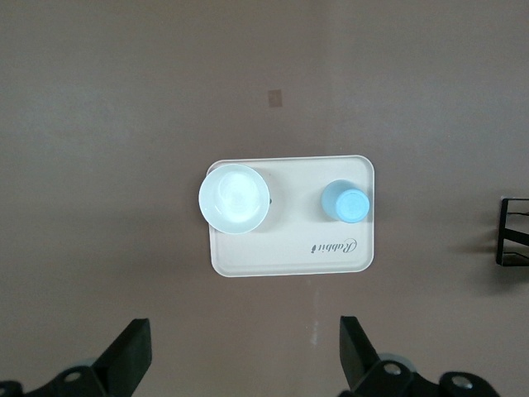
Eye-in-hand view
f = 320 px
Prompt: Locate the light blue cup in 3D relative to the camera. Output x, y, z in cm, where the axes are x forward, y right, z up.
Response: [50.8, 12.2, -0.2]

